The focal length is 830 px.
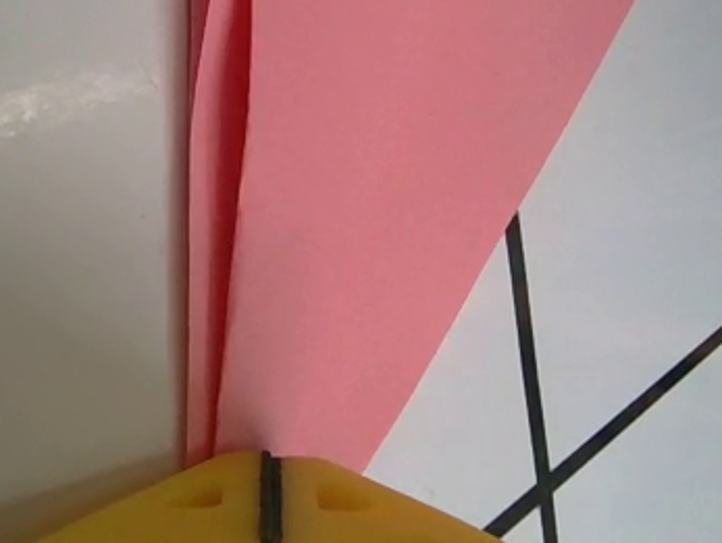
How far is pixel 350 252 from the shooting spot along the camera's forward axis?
0.105 metres

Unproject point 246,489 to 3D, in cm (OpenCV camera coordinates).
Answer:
(-1.2, 2.2, 8.3)

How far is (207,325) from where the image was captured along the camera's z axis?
0.090 metres

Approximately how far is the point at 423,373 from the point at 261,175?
41mm

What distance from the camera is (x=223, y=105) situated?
0.088m

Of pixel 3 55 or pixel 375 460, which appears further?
pixel 375 460

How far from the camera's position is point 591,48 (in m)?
0.140

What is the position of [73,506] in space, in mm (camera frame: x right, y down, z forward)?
(-29, 24, 82)

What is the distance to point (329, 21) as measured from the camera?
0.097 metres

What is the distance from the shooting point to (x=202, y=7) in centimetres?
8.4

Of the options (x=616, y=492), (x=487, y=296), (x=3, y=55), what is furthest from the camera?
(x=616, y=492)

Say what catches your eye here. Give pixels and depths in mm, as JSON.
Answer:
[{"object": "pink paper", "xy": [429, 7], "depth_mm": 110}]

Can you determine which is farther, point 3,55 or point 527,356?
point 527,356

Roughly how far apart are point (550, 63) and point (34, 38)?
86mm

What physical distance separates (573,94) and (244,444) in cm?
8.1

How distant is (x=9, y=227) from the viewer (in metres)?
0.073

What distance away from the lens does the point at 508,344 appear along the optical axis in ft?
0.433
